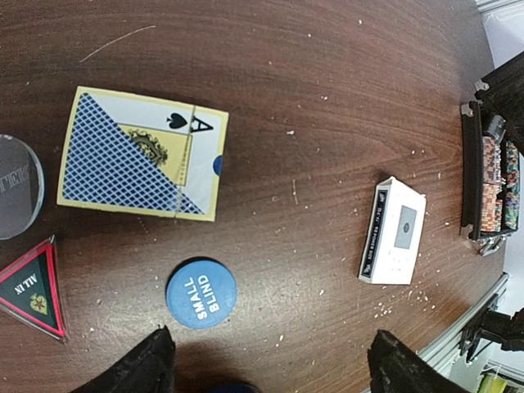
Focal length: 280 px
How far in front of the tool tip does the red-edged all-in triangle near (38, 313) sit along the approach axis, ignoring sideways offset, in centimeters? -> About 1.8 cm along the axis.
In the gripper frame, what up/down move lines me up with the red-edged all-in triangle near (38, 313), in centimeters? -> Move the gripper 2.4 cm down.
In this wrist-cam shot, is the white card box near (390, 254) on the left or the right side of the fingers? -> Confirmed: right.
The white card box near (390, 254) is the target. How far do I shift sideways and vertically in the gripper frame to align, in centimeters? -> It's 10.7 cm right and 4.9 cm down.
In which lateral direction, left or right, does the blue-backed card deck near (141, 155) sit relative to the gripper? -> Left, judging by the image.
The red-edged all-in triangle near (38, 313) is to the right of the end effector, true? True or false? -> False
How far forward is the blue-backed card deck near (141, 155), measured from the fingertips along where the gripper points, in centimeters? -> Close to 7.1 cm.
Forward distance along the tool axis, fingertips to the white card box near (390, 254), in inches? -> 5.1 in along the approach axis.
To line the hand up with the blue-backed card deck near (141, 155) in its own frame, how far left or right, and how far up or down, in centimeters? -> Go 7.0 cm left and 5.5 cm up.
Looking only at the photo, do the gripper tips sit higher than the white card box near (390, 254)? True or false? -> False.
